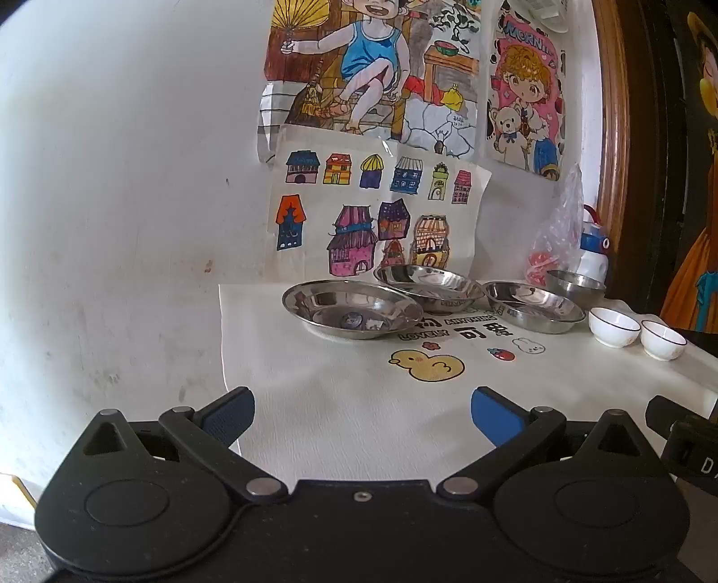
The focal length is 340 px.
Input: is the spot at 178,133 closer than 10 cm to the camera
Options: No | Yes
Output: No
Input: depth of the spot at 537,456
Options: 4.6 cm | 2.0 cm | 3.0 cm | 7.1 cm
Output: 7.1 cm
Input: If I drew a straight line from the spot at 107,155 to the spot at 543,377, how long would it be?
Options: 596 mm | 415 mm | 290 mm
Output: 596 mm
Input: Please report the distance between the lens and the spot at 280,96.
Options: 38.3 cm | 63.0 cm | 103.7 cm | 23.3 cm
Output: 38.3 cm
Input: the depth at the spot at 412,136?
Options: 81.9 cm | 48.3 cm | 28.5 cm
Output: 48.3 cm
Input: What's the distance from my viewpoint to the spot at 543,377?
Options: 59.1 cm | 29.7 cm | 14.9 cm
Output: 29.7 cm
